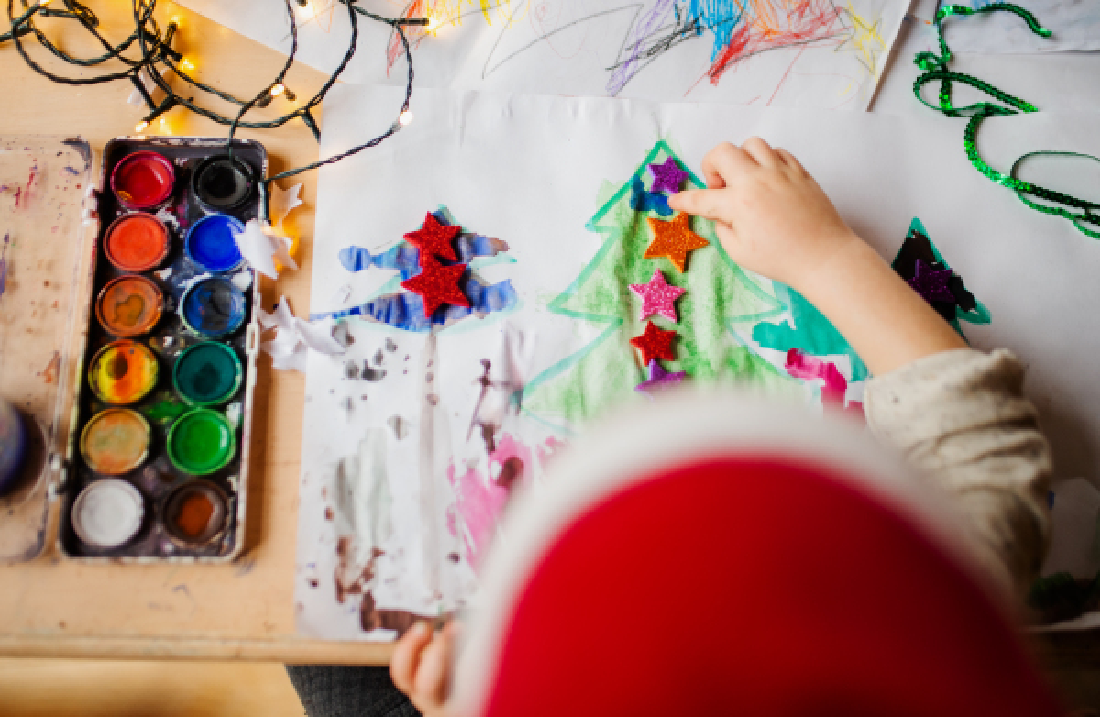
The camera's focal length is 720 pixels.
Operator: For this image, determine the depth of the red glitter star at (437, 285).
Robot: 36.8 centimetres
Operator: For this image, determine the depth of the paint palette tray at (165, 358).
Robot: 34.7 centimetres
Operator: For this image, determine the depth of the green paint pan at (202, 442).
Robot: 34.1 centimetres
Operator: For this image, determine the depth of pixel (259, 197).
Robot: 36.6 centimetres
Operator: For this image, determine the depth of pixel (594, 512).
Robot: 19.1 centimetres
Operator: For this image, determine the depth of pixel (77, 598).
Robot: 32.8 centimetres
